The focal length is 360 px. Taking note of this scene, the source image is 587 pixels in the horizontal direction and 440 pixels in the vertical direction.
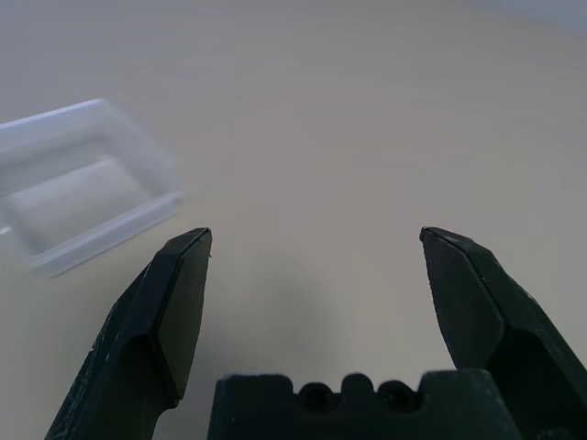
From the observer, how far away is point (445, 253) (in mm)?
108

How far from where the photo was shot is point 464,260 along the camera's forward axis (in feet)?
0.316

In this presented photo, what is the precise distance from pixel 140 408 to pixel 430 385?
2.27 inches

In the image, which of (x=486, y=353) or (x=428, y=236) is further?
(x=428, y=236)

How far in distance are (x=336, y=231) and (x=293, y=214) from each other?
0.036 meters

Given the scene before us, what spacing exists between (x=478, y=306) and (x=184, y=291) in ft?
0.242

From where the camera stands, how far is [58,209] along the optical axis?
251 mm

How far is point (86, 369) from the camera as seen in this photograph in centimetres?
6.7

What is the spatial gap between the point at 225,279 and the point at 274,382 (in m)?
0.176

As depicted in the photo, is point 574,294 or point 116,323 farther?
point 574,294

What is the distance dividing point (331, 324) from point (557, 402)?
0.512 feet

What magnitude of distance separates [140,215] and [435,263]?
196 mm

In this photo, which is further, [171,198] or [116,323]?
[171,198]

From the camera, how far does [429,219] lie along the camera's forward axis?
29.7 cm

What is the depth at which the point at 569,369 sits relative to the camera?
0.218 feet

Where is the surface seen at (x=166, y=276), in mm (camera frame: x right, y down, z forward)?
(-30, 14, 89)

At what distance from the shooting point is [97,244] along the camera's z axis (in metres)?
0.231

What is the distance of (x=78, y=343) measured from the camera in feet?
0.630

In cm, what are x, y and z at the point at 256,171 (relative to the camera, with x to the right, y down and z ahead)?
(-2.6, -4.0, 30.6)

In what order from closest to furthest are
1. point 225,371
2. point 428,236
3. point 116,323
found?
point 116,323 → point 428,236 → point 225,371

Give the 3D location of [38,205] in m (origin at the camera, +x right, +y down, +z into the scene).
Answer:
(-0.174, -0.009, 0.252)

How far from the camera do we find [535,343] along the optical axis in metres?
0.073

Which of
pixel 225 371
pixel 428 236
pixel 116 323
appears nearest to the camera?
pixel 116 323
